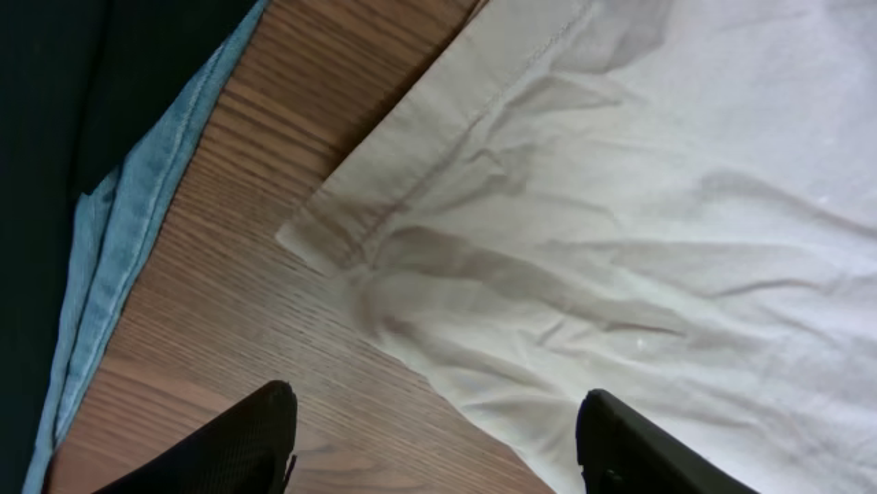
lateral correction for the blue cloth at (119, 213) (centimeters; count right as positive) = -15
lateral correction for the beige fabric at (589, 227) (centimeters; count right as positive) = +7
lateral correction for the black garment at (102, 56) (centimeters; use signs: + is right) = -13
fingers to the black garment at (102, 56) forward along the gripper's pointing direction (centimeters) = 11
